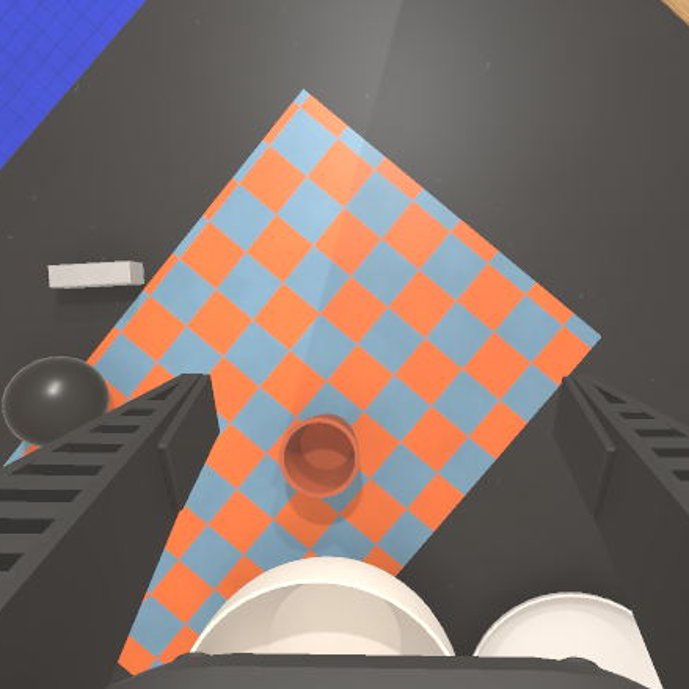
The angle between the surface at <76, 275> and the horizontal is 0°.
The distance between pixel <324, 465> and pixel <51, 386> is 170 millimetres.
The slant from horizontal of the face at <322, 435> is 0°.
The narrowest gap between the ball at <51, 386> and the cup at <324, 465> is 116 millimetres.
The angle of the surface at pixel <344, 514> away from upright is 90°.
